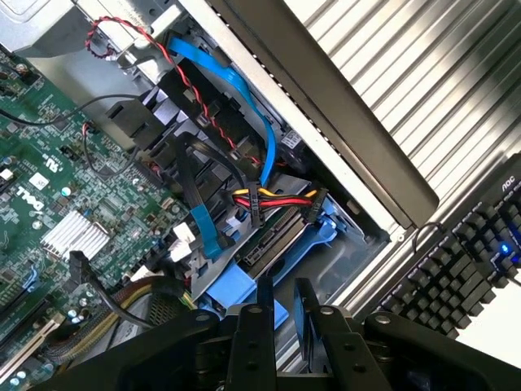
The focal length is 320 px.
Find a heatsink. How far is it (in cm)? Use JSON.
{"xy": [75, 234], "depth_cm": 30.6}
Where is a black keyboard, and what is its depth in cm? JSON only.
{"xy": [469, 260], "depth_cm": 40.5}
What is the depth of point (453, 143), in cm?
41.9
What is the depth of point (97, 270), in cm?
32.4
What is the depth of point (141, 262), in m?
0.32
